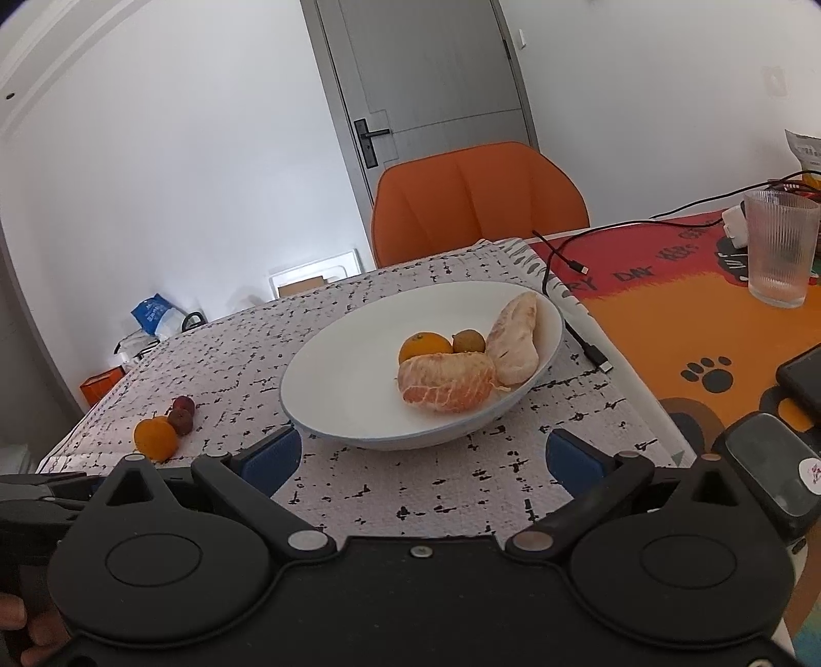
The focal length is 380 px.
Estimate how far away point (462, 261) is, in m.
0.52
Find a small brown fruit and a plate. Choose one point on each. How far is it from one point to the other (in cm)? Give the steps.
Small brown fruit: at (468, 341), depth: about 27.6 cm
Plate: at (339, 380), depth: about 30.2 cm
Difference across the image: about 10.5 cm
Depth difference = 30.2 - 27.6 = 2.6 cm
Straight-line distance = sqrt(difference across the image^2 + depth difference^2) = sqrt(10.5^2 + 2.6^2) = 10.8 cm
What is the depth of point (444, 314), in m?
0.35
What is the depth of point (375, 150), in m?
1.59
